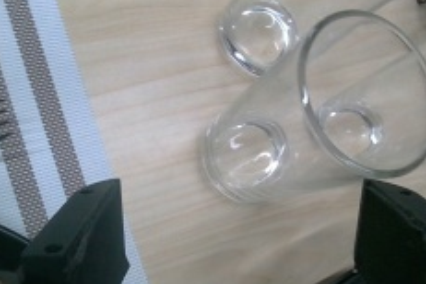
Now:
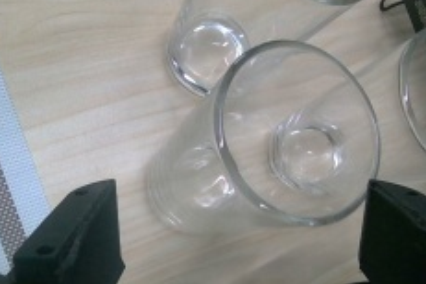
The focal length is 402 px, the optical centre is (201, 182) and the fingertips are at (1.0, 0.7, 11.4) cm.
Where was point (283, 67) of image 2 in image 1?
[341, 43]
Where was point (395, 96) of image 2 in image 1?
out of view
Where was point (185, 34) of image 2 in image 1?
[236, 16]
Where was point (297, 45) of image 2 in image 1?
[367, 15]
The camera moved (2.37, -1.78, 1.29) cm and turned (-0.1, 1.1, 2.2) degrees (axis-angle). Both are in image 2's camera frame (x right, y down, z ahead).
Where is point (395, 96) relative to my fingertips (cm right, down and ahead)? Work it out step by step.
In image 1: out of view, so can't triangulate
Depth by eye ~ 15.3 cm
Right of the camera = (x - centre x) * depth / focal length = (395 - 201) * 15.3 / 402 = 7.4 cm
Down from the camera = (y - centre y) * depth / focal length = (96 - 182) * 15.3 / 402 = -3.3 cm
From the fingertips = (right, down, depth) - fingertips = (7.4, -3.3, 15.3) - (1.0, 0.7, 11.4) = (6.4, -4.0, 3.9) cm
Between the fingers? no
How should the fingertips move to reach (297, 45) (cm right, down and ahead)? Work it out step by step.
In image 1: (367, 15)
Lens distortion: small
With the camera's turn undone = (367, 15) rotated by (0.1, -1.1, -2.2) degrees = (352, 9)
Disparity in x = 352 - 297 = 55 px
Pixels from centre = 352 - 201 = 151 px
Depth = (focal length * move right - pixels from centre * move ahead) / disparity = (402 * 2.37 - 151 * 1.29) / 55 = (952.74 - 194.79) / 55 = 757.95 / 55 = 13.8 cm
Right of the camera = (x - centre x) * depth / focal length = (297 - 201) * 13.8 / 402 = 3.3 cm
Down from the camera = (y - centre y) * depth / focal length = (45 - 182) * 13.8 / 402 = -4.7 cm
From the fingertips = (right, down, depth) - fingertips = (3.3, -4.7, 13.8) - (1.0, 0.7, 11.4) = (2.3, -5.4, 2.4) cm
Between the fingers? no
